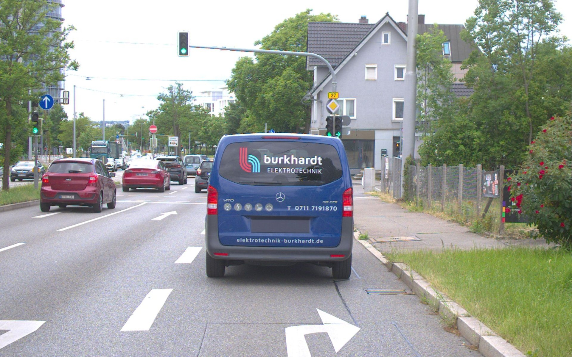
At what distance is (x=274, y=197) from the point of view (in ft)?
39.3

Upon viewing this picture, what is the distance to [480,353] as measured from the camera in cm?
816

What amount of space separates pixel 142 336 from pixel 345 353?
1.81 metres

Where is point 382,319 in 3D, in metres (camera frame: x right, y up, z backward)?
(0.97, -1.41, -10.02)

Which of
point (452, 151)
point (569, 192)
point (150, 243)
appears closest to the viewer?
point (569, 192)

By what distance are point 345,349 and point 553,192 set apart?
550 centimetres

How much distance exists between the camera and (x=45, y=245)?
57.2 feet

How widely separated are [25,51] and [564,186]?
24028 millimetres

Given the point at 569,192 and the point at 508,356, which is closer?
the point at 508,356

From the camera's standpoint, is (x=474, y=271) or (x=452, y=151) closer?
(x=474, y=271)

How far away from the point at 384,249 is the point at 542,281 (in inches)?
297

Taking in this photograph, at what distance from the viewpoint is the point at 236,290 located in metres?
12.1

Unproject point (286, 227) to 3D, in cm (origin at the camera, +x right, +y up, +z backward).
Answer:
(3, -62, -1212)

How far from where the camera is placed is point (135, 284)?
1256cm

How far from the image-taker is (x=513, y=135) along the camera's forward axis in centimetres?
3214

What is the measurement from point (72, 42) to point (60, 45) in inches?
18.7

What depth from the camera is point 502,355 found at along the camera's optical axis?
7.63 metres

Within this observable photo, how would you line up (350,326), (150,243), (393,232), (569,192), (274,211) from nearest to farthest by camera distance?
(350,326)
(274,211)
(569,192)
(150,243)
(393,232)

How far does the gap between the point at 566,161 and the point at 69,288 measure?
6561 millimetres

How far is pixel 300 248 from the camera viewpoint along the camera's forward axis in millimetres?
11976

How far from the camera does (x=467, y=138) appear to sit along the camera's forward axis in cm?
3212

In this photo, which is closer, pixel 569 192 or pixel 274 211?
pixel 274 211

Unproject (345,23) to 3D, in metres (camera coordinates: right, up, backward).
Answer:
(4.80, 11.77, -79.82)
